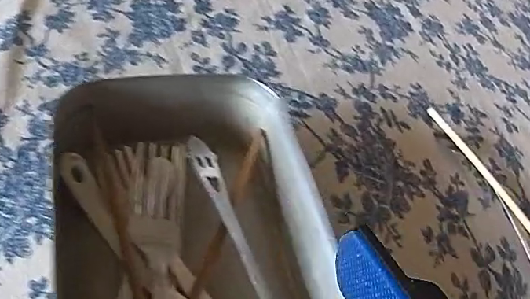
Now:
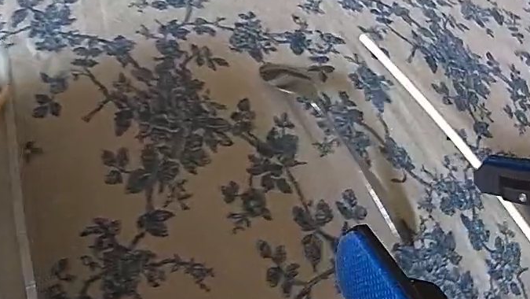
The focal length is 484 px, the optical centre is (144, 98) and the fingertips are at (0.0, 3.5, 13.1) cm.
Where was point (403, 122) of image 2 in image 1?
out of view
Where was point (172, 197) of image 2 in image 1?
[389, 237]
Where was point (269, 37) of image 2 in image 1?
[435, 107]
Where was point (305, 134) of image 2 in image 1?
[472, 191]
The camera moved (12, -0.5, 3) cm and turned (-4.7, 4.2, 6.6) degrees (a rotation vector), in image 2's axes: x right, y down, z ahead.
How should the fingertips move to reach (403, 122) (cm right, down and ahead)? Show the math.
In image 1: out of view, so can't triangulate
Depth by eye ≈ 27.3 cm
Right of the camera ≈ 16.3 cm
Down from the camera ≈ 1.5 cm
From the fingertips = (right, down, depth) - fingertips = (16.3, 1.5, 27.3) - (0.0, 3.5, 13.1) = (16.3, -2.0, 14.2) cm
Between the fingers? no
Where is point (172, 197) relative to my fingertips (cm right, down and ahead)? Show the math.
In image 1: (389, 237)
Lens distortion: too large to triangulate
Depth by eye ≈ 23.8 cm
Right of the camera = (x - centre x) * depth / focal length = (172 - 144) * 23.8 / 484 = 1.4 cm
Down from the camera = (y - centre y) * depth / focal length = (197 - 98) * 23.8 / 484 = 4.9 cm
From the fingertips = (right, down, depth) - fingertips = (1.4, 4.9, 23.8) - (0.0, 3.5, 13.1) = (1.4, 1.4, 10.7) cm
Between the fingers? no
